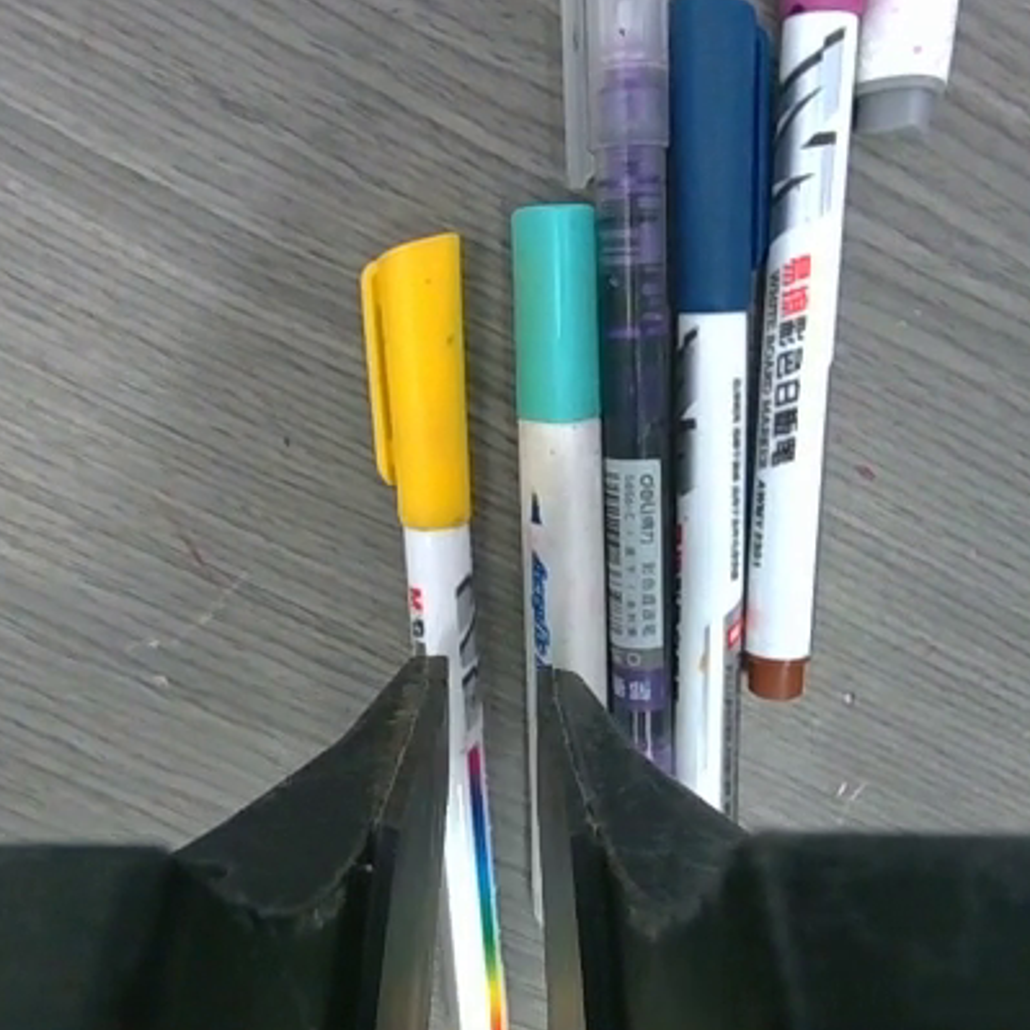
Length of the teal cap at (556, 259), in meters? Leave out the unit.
0.030
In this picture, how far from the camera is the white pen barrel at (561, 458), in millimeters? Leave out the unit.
148
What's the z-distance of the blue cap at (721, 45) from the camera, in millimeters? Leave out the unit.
134
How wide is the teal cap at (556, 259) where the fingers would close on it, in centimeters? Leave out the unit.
1.1
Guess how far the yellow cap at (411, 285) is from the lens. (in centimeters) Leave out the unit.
14.0
